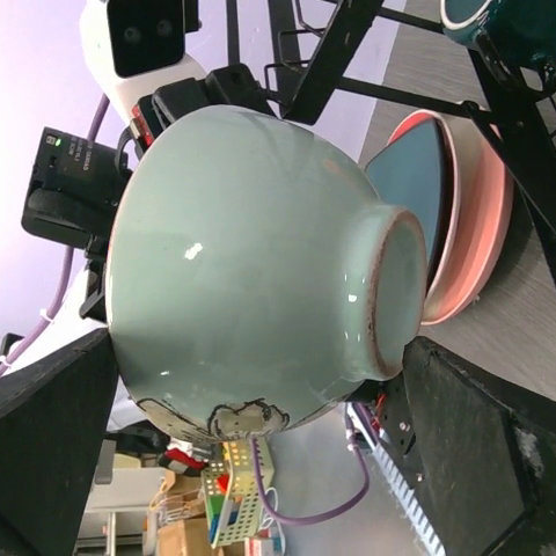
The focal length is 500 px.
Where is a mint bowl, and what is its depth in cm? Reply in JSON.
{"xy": [251, 279], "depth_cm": 12.4}
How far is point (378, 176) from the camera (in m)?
0.556
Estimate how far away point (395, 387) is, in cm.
56.3
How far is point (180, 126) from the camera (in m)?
0.141
